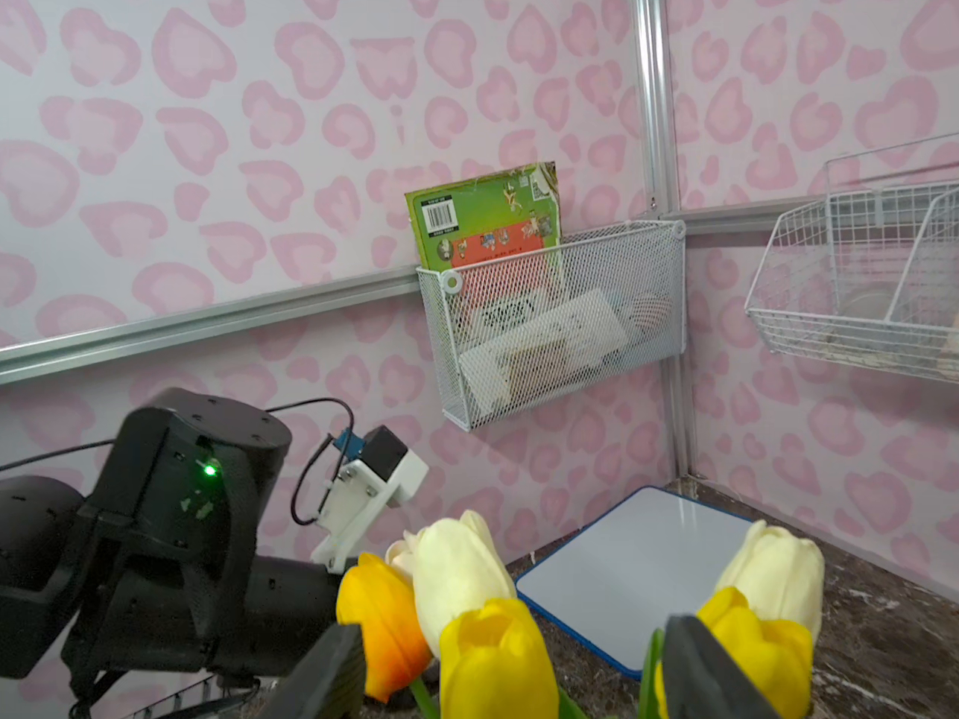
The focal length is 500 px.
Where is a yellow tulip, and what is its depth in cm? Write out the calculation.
Position in the image: (497, 673)
Opposite edges: (441, 687), (556, 687)
Span in the image = 556 - 441 = 115 px
Physical span ≈ 3.2 cm
Depth = focal length × physical span / span in the image = 500 × 3.2 / 115 = 13.9 cm
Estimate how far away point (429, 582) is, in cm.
16.3
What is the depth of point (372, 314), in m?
0.622
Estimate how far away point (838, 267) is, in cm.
57.3
